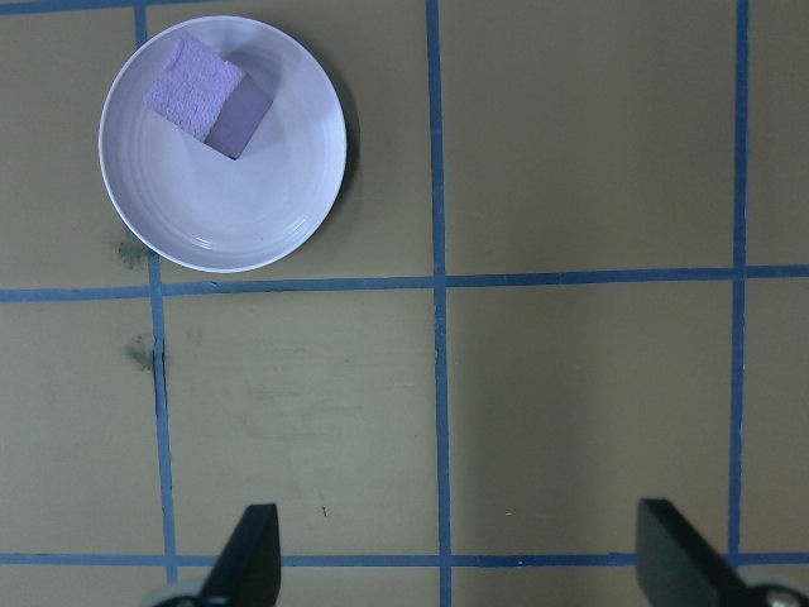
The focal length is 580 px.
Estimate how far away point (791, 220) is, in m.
0.460
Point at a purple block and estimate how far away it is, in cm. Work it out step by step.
Pixel: (200, 91)
Opposite edges: (164, 67), (256, 128)
Apparent size = √((256 − 164)² + (128 − 67)²) = 110 px
Physical size ≈ 7.8 cm
Distance from the camera = focal length × physical size / apparent size = 580 × 7.8 / 110 = 41.1 cm
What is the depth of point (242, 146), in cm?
47.1
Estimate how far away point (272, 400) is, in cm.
49.4
